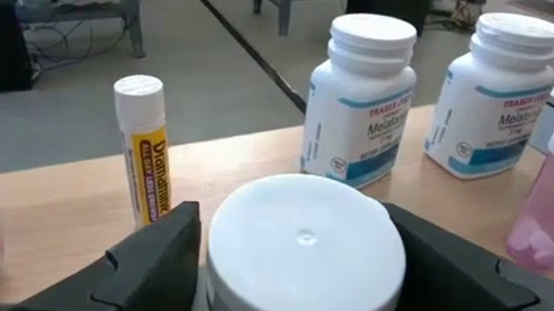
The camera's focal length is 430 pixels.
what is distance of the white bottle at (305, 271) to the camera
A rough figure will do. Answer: 76 millimeters
